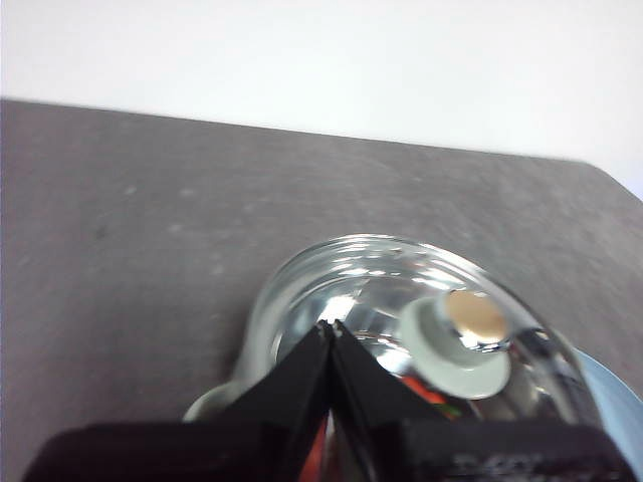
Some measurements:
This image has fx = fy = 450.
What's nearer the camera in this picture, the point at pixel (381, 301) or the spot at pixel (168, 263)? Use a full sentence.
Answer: Looking at the point at pixel (381, 301) and the spot at pixel (168, 263), what sits nearer the lens is the point at pixel (381, 301).
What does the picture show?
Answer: A black gripper reaches toward a shiny round silver object with a pale, tan-topped piece on it, on a dark grey surface.
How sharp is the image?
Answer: It is rather soft and blurry, with little fine detail.
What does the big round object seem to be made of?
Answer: Shiny metal, at least in part
